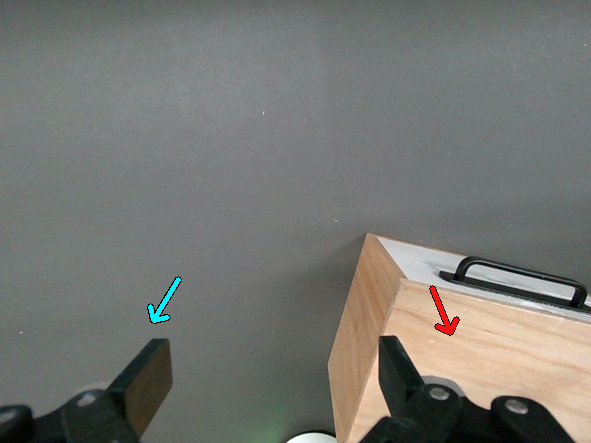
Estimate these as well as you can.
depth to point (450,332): 15.8 inches
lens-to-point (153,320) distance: 25.2 inches
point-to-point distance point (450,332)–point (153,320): 19.5 inches
